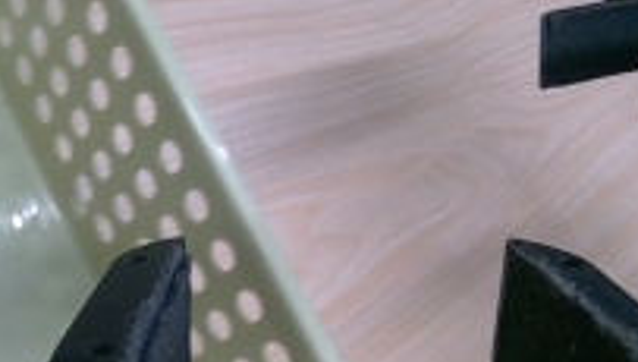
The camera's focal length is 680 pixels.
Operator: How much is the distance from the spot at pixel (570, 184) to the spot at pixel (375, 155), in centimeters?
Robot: 16.3 centimetres
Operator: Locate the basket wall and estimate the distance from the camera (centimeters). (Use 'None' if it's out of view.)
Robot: (139, 140), 19.1 centimetres
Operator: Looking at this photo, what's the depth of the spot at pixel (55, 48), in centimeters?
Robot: 21.0 centimetres
